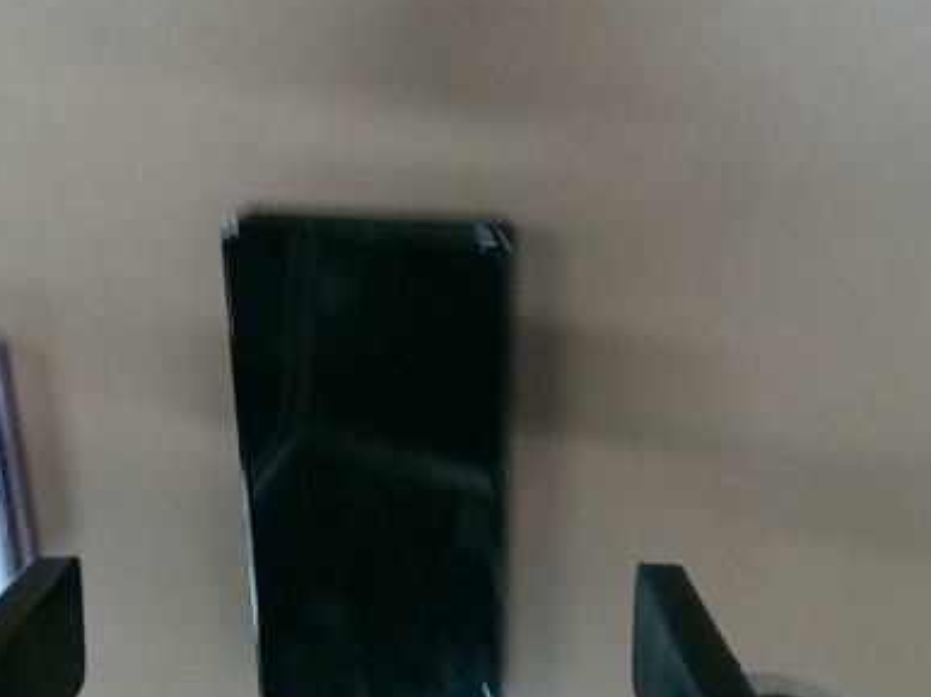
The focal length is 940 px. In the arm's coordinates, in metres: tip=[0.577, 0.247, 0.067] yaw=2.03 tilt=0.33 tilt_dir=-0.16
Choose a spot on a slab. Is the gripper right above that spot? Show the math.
Slab: pixel (370, 473)
Going straight down, the gripper lands at: (426, 403)
Error right in the picture: about -0.015 m
Error up in the picture: about -0.021 m
Picture right, in the arm's axes = (cos(yaw), sin(yaw)) = (cos(2.03), sin(2.03)) = (-0.443, 0.896)
Picture up, in the arm's axes = (-sin(yaw), cos(yaw)) = (-0.896, -0.443)
Move = error right * picture right + error up * picture up = -0.015 * (-0.443, 0.896) + (-0.021) * (-0.896, -0.443) = (0.025, -0.004) m
Goal = tip + move = (0.577, 0.247) + (0.025, -0.004) = (0.602, 0.243) m
Distance to move = sqrt(0.025^2 + (-0.004)^2) = 0.025 m
Lined up (within 0.02 m)? 0.025 >= 0.02, so no
